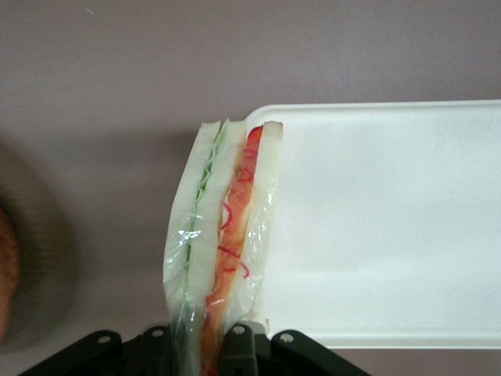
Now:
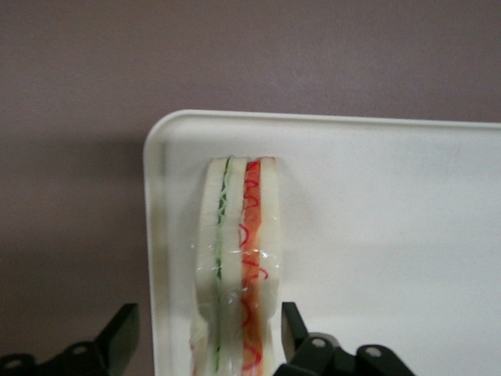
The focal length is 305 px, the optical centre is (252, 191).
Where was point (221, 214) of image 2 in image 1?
moved
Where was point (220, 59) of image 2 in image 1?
[294, 62]
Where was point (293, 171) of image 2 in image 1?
[352, 149]
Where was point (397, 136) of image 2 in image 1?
[438, 115]
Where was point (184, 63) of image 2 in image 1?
[265, 68]
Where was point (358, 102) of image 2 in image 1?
[406, 89]
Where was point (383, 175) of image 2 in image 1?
[426, 148]
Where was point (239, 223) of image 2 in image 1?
moved
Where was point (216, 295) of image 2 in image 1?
moved
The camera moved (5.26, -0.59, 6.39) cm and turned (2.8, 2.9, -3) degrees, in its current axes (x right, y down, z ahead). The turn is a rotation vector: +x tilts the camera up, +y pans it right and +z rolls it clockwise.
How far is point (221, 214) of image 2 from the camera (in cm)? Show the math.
Match in image 1: it moved, so can't triangulate
Depth by eye: about 17.5 cm
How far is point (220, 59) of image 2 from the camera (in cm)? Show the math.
Match in image 1: (294, 62)
Lens distortion: small
Corrected for the turn = (294, 62) rotated by (-2.8, -2.9, 3) degrees = (284, 82)
Parallax in x = 284 - 220 = 64 px
Pixels from centre = 284 - 252 = 32 px
Depth = (focal length * move right - pixels from centre * move ahead) / parallax = (305 * 5.26 - 32 * 6.39) / 64 = (1604.3 - 204.48) / 64 = 1399.82 / 64 = 21.9 cm
